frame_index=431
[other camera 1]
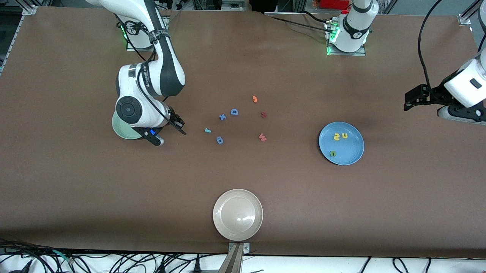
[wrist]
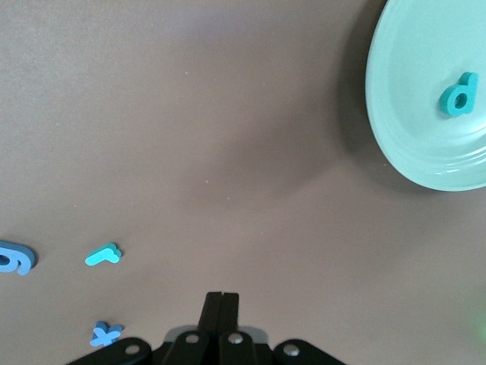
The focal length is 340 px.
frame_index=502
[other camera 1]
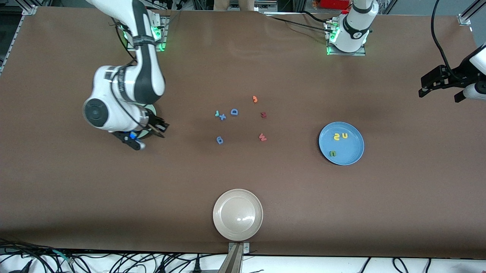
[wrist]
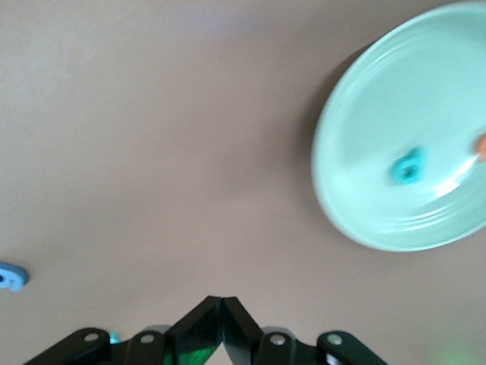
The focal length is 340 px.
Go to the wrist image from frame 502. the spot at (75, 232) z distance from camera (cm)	31
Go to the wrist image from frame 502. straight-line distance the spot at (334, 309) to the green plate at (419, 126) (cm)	21
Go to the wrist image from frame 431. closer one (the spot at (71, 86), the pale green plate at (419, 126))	spot at (71, 86)
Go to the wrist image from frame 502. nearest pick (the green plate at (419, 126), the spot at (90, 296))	green plate at (419, 126)
